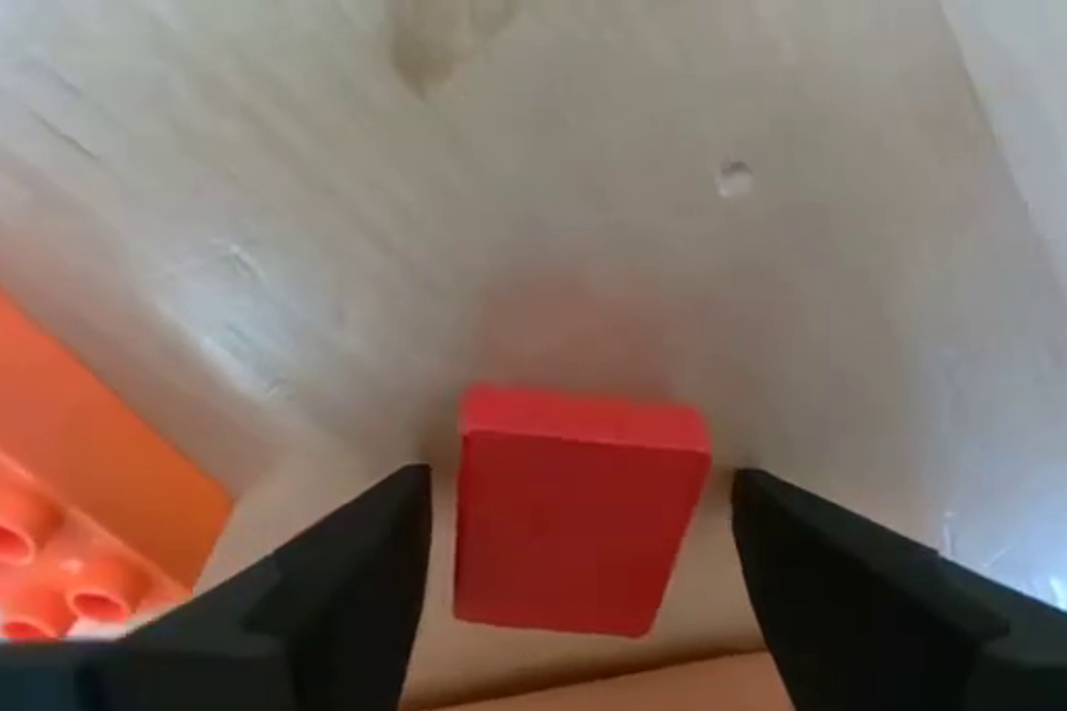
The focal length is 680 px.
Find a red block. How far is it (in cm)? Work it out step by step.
Location: (585, 468)
Edge pixels: (460, 503), (685, 522)
Span in the image = √((685 − 460)² + (522 − 503)²) = 226 px
True span ≈ 3.1 cm
Distance from the camera = focal length × true span ÷ span in the image = 680 × 3.1 ÷ 226 = 9.3 cm
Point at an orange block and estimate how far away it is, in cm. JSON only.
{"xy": [40, 510], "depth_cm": 9.3}
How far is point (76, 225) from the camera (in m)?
0.088
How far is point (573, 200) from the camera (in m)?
0.083
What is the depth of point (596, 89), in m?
0.075
